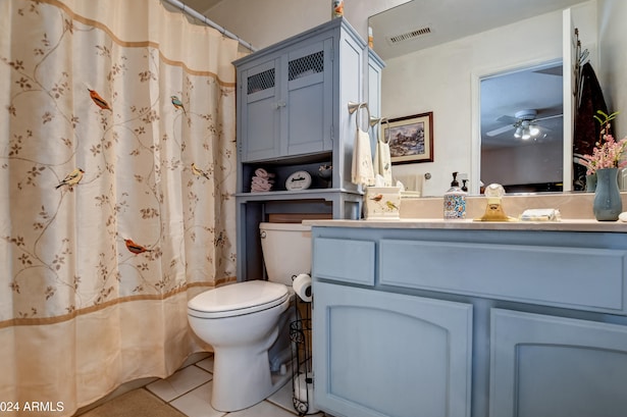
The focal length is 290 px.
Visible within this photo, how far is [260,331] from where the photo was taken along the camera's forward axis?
1.27 meters

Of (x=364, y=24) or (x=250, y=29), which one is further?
(x=250, y=29)

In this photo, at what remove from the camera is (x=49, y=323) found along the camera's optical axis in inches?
42.4

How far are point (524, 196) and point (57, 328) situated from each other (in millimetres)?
1926

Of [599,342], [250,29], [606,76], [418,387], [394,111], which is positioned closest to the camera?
[599,342]

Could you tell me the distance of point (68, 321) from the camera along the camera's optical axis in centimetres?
111

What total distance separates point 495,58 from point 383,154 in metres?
0.65

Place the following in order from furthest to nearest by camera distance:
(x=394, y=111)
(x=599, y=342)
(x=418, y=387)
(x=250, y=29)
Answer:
(x=250, y=29), (x=394, y=111), (x=418, y=387), (x=599, y=342)

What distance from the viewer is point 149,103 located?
1.37 meters

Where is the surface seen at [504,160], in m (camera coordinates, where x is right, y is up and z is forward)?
(0.85, 0.21, 1.27)

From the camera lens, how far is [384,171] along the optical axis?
1.53m

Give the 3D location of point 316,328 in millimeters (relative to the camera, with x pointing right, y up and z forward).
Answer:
(13, -478, 1144)

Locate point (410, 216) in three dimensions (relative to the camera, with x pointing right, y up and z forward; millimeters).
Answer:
(498, -41, 1468)

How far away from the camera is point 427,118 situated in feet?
4.81

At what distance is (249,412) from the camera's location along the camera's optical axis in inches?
49.7

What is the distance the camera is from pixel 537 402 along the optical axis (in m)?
0.76

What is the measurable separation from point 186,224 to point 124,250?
0.31 m

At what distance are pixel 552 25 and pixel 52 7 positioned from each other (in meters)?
1.95

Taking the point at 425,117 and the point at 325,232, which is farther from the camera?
the point at 425,117

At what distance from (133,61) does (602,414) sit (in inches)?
81.3

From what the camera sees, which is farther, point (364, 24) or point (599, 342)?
point (364, 24)

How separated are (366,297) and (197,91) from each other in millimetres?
1427

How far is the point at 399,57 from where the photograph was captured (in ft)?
5.15
